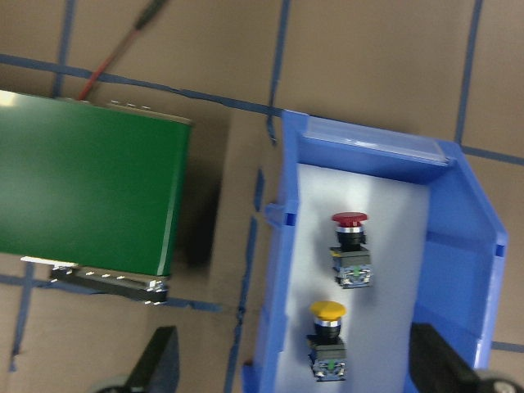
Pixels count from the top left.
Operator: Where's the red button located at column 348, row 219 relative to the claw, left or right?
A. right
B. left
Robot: A. right
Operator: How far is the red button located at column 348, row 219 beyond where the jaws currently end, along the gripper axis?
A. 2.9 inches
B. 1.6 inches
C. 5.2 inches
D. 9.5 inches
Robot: D. 9.5 inches
